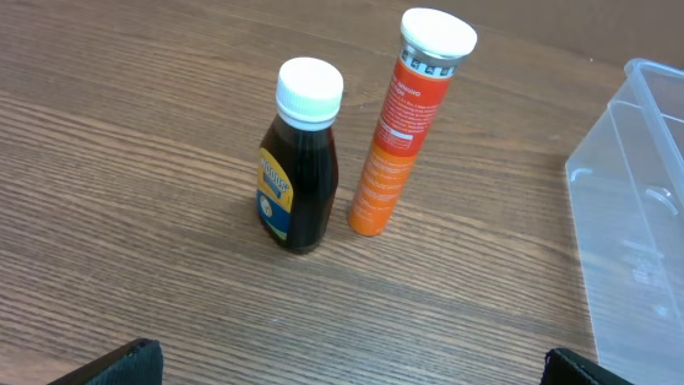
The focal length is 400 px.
1. Euclidean distance to the gripper's fingertips: which is smaller, that of the white cap near (309, 90) or that of the container near (656, 160)? Name the object.
white cap
2. In this photo, with respect to the dark bottle, does the container near (656, 160) appear left or right?
right
3. The dark bottle is the goal: which vertical direction on screen gets the white cap near (309, 90) there?
down
